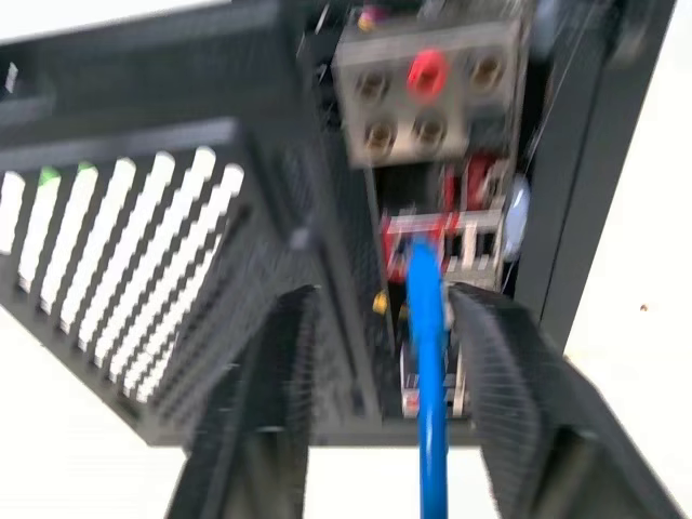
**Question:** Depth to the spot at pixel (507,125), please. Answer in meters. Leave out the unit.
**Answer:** 0.097

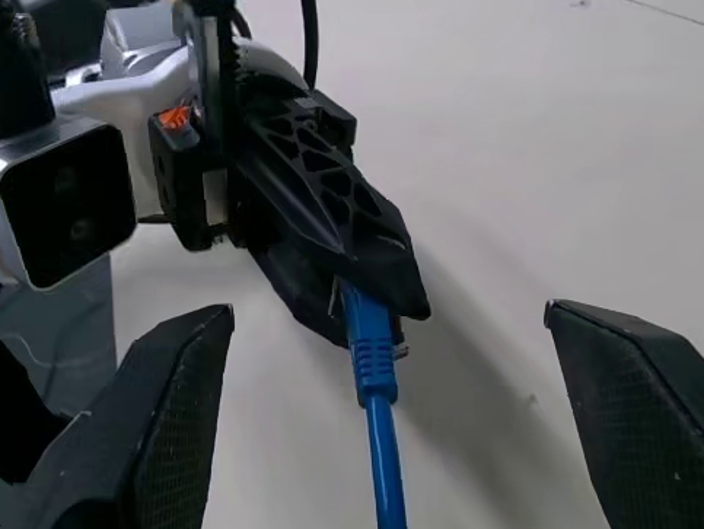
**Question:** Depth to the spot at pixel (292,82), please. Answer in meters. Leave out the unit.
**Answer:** 0.187

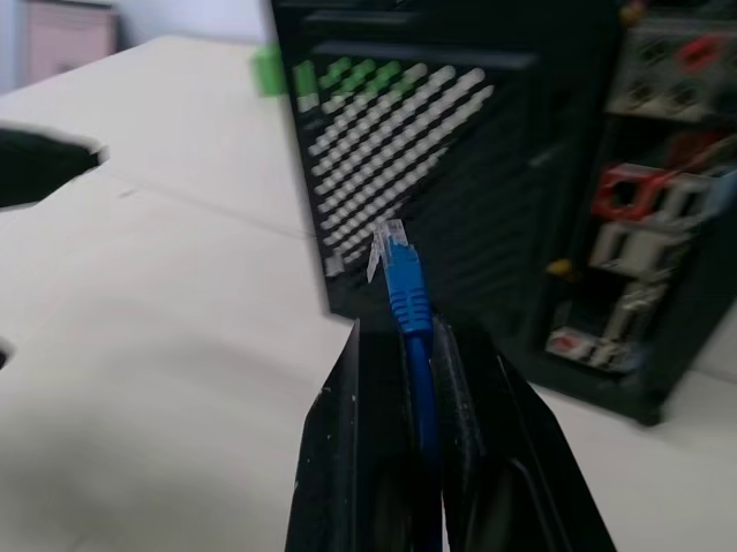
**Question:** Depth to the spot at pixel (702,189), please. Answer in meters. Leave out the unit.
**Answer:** 0.153

